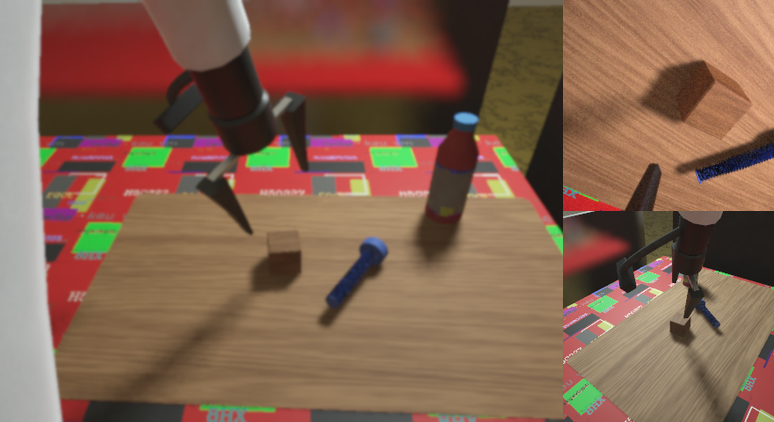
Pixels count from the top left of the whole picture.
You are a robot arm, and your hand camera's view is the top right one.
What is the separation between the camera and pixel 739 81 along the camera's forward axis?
23.6 cm

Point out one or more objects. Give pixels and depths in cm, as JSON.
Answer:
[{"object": "bolt", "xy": [761, 154], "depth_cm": 26.4}, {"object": "block", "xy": [711, 101], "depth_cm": 19.3}]

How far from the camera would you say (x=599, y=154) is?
0.881ft

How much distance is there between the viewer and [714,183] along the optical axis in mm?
319

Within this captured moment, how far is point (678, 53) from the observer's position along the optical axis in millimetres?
215
